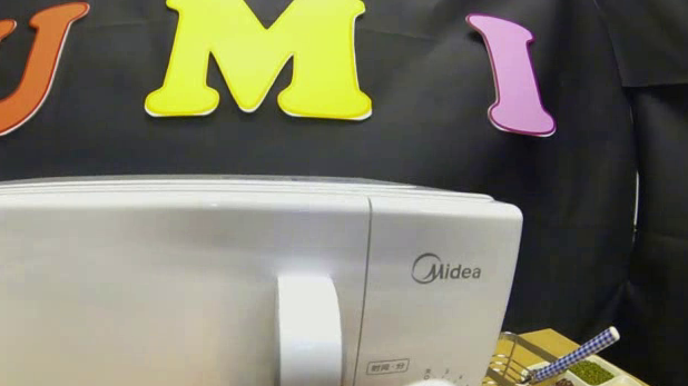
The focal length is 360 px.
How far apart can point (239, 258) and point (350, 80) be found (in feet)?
1.67

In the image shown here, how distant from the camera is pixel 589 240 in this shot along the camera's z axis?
26.56 inches

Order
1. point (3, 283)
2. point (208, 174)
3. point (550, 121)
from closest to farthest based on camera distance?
point (3, 283)
point (208, 174)
point (550, 121)

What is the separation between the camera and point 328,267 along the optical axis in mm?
116

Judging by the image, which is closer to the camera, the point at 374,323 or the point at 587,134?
the point at 374,323

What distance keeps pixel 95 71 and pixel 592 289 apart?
1142 mm

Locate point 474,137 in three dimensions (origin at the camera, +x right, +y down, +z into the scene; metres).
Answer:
(0.230, -0.116, 0.594)

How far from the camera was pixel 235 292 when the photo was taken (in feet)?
0.36

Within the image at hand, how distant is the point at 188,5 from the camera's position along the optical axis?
49.7 centimetres

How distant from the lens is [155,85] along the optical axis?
481mm

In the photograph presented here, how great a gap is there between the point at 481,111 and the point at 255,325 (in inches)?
23.84

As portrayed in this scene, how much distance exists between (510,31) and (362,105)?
41.5cm

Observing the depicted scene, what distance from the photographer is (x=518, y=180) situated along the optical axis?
2.034ft

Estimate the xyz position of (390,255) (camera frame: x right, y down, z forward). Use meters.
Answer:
(0.016, 0.024, 0.119)

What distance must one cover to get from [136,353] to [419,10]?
0.73 m

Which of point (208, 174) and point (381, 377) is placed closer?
point (381, 377)

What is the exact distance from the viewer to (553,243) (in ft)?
2.12

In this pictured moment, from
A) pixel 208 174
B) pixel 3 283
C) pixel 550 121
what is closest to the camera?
pixel 3 283

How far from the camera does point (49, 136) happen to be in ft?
1.40

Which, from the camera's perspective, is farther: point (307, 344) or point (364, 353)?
point (364, 353)

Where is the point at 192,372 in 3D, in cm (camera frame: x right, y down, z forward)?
(-5.6, 7.4, 10.7)

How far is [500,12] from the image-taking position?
2.107 ft

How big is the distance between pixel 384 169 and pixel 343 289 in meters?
0.45
